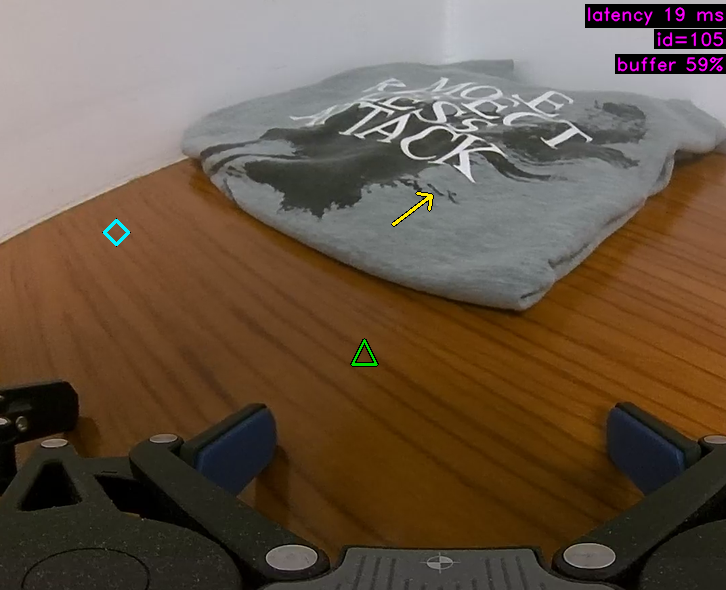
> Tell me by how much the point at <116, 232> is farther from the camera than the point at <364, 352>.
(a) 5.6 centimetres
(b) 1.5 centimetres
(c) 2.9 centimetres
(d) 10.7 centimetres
d
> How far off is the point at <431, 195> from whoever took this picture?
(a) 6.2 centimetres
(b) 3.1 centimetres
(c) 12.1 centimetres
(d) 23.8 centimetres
d
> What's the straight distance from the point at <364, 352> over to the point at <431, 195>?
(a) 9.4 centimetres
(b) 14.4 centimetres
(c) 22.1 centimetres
a
